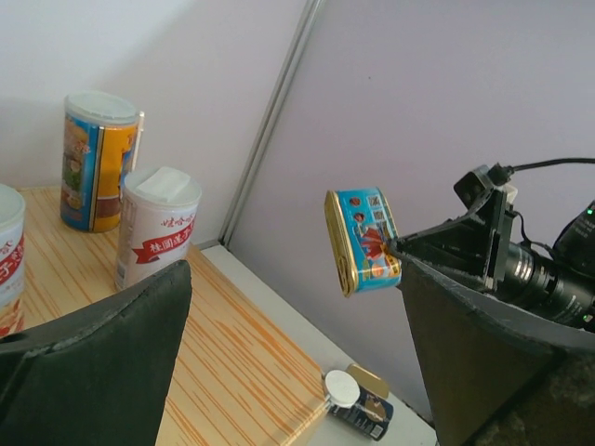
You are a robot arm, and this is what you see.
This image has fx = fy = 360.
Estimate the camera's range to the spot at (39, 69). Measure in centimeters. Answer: 47.8 centimeters
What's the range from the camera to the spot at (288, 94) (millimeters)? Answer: 882 millimeters
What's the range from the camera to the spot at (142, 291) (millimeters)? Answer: 107 millimeters
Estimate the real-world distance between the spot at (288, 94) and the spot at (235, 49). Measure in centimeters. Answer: 19.7 centimeters
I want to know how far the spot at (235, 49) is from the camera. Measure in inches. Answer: 28.1 inches
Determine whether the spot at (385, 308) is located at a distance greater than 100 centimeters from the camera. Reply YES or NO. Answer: NO
